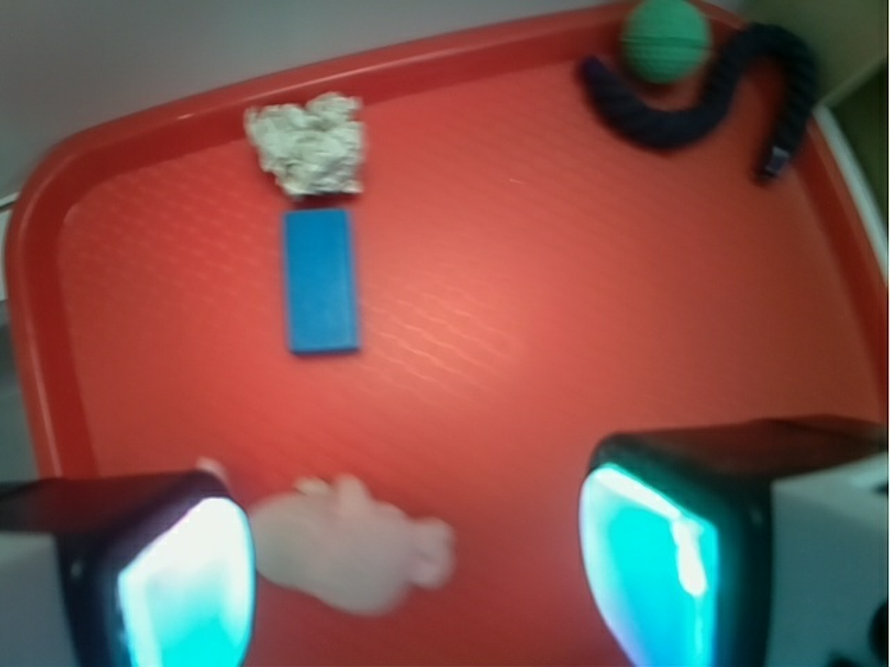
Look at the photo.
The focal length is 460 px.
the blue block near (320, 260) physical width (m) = 0.028
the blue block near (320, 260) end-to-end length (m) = 0.061
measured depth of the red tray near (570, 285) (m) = 0.210
